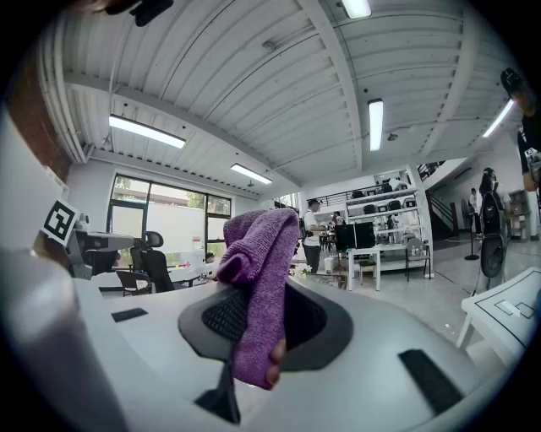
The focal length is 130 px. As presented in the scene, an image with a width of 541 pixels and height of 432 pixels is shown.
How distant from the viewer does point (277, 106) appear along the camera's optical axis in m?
1.53

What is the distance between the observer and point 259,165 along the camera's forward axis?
3.19 meters

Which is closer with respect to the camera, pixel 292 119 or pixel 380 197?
pixel 292 119

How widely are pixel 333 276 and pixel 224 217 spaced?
3928mm

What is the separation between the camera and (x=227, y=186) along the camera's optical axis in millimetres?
4181

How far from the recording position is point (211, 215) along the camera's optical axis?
3.99m

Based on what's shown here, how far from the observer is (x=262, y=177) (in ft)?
9.94

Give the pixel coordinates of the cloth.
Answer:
[258,286]

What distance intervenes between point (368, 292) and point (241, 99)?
144.04 inches

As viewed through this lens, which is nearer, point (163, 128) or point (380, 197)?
point (163, 128)

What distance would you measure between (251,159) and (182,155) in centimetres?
158.9

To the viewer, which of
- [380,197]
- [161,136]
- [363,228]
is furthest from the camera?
[380,197]

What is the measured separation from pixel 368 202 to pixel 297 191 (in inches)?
89.87

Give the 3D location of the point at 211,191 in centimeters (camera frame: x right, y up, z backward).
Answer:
(-190.2, 72.0, -395.3)

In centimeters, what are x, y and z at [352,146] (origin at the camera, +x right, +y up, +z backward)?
(182.4, 150.1, -236.0)

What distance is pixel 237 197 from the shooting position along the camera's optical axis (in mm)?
4621

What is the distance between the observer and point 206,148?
2.32 meters

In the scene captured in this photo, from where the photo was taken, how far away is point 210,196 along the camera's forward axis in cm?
405.6
